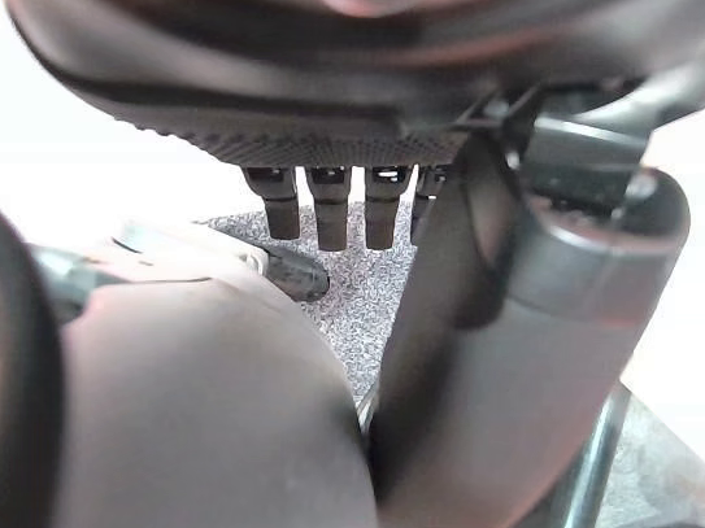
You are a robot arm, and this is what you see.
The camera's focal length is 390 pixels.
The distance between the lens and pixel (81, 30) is 4.9 cm.
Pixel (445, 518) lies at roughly 9.7 cm from the camera.
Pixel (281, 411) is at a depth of 8.5 cm.
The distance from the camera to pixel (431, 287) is 7.6 cm.
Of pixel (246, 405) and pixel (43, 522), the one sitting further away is pixel (246, 405).
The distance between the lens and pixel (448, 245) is 7.1 cm.
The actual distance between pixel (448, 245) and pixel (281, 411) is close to 5.0 cm.
